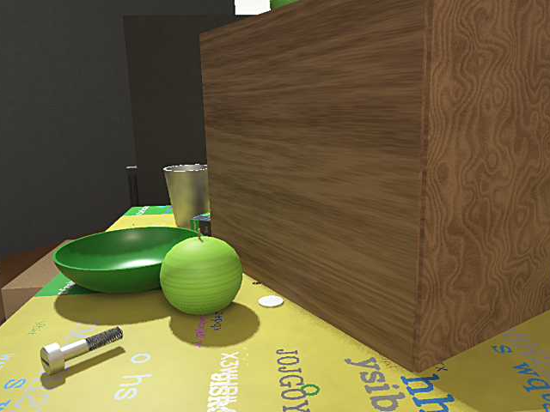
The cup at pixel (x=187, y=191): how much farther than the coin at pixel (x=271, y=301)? 11.9 in
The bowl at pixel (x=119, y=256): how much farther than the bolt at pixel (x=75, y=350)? 9.1 in
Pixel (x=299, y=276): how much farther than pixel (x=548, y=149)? 2.7 in
